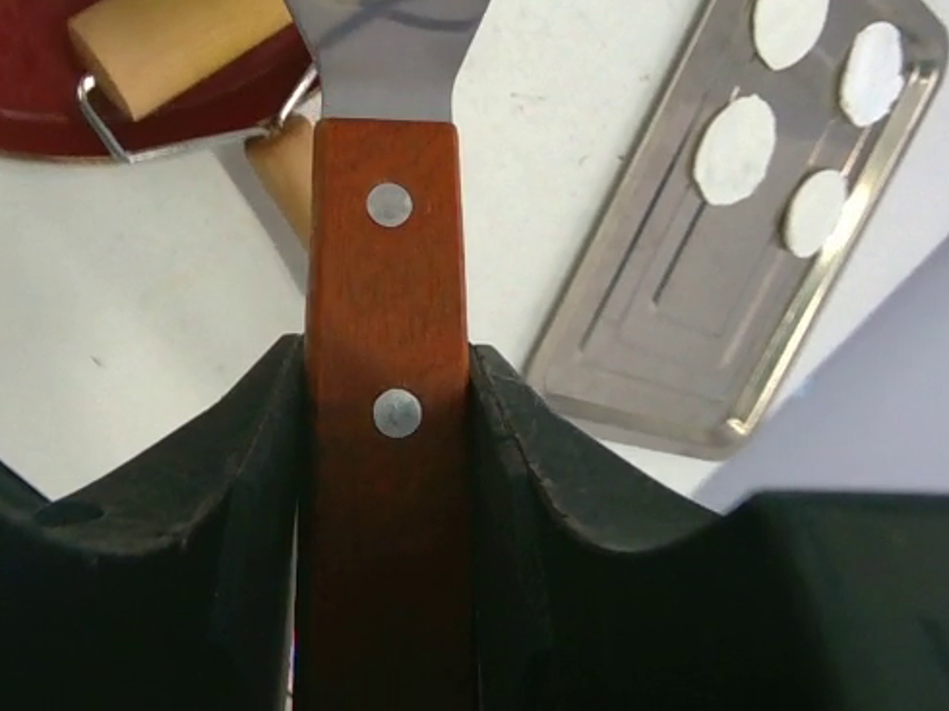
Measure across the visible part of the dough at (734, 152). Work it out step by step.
Real span ~ 6.8 cm
Edges: (716, 203), (754, 98)
Span in pixels = sqrt((754 - 716)**2 + (203 - 98)**2) = 112 px
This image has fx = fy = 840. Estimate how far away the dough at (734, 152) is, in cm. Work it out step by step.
Distance from the camera = focal length * real span / span in pixels = 840 * 6.8 / 112 = 51.0 cm
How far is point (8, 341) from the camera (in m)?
0.339
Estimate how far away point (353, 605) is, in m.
0.106
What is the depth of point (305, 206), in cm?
33.5
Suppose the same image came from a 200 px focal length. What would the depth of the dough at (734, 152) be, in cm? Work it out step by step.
Distance from the camera = focal length * real span / span in pixels = 200 * 6.8 / 112 = 12.1 cm
